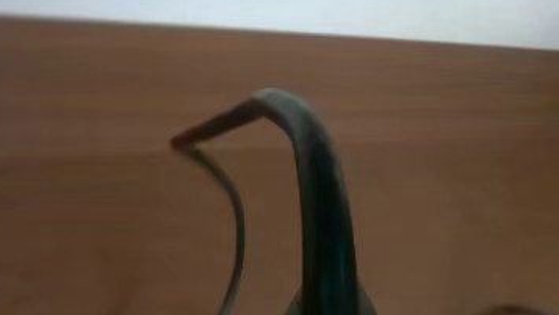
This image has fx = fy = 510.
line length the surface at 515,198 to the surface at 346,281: 56.6 cm.
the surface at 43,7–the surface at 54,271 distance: 24.4 cm.
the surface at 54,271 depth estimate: 41.7 cm.
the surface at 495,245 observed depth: 54.1 cm.
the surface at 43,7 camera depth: 49.3 cm.
